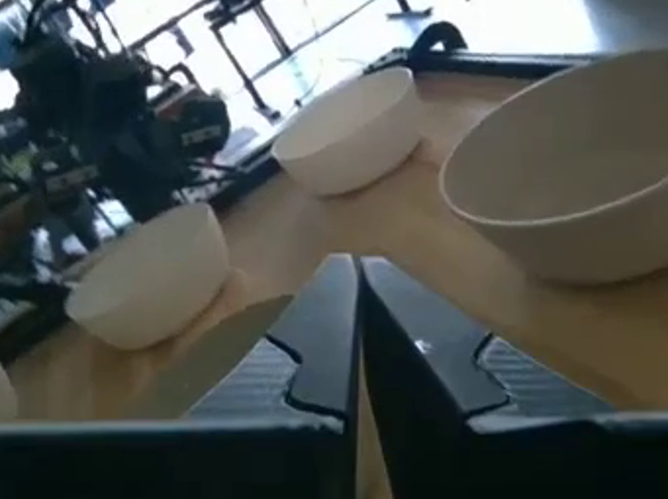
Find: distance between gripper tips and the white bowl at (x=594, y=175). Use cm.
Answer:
35.7 centimetres
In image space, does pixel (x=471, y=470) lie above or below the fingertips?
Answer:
below
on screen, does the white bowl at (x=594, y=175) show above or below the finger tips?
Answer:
above
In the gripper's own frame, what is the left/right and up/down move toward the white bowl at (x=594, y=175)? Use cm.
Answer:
17.6 centimetres to the right, 9.2 centimetres down
